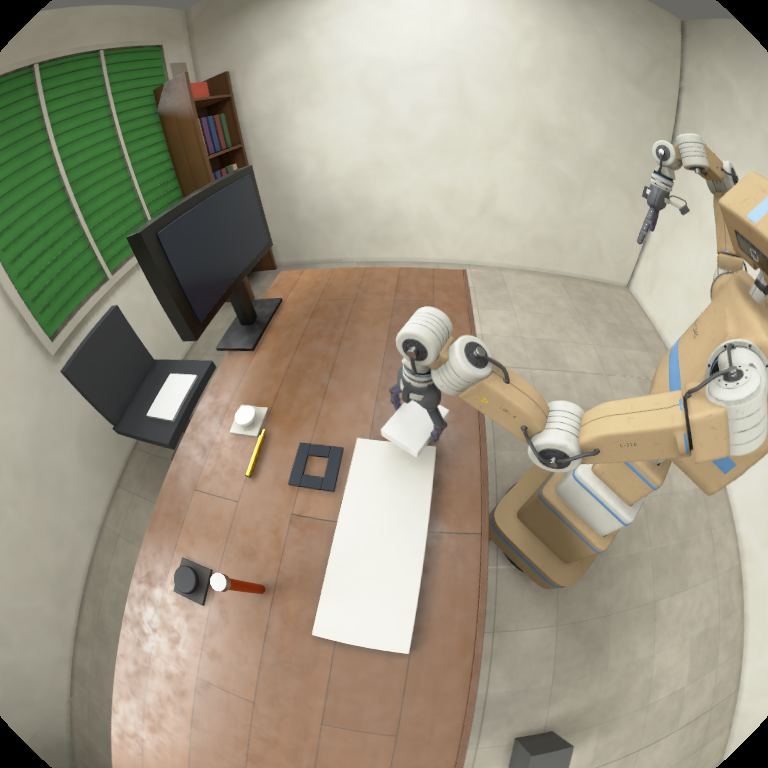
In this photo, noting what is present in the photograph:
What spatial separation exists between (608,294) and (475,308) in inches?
60.18

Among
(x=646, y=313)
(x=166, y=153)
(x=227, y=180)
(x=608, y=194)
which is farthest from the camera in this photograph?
(x=646, y=313)

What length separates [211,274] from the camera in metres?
0.731

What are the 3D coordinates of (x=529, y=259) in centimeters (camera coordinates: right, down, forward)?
(138.0, -118.1, 251.4)

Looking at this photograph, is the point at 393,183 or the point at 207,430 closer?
the point at 207,430

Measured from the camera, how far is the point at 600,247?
221.6 centimetres

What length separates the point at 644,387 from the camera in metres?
1.638

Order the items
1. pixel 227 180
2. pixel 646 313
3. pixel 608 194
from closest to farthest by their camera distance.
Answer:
pixel 227 180, pixel 608 194, pixel 646 313

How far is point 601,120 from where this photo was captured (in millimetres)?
1323

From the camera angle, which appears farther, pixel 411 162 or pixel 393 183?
pixel 393 183

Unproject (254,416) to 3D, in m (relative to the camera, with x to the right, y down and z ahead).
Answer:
(-0.332, 0.083, 0.734)

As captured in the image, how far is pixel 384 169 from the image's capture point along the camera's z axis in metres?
2.081

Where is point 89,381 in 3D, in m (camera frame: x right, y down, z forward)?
(-1.349, -0.011, 0.941)

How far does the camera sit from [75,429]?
1.130 m

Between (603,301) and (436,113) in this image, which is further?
(603,301)

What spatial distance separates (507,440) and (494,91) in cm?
246.8

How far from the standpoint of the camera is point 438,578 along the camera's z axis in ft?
1.631

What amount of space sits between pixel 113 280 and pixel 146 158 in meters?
0.925

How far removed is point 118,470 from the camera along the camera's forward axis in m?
1.456

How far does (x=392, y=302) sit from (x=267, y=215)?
2270mm

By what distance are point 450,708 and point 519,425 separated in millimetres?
542

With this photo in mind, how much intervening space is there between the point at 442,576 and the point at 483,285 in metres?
2.409

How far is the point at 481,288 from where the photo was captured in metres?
2.413
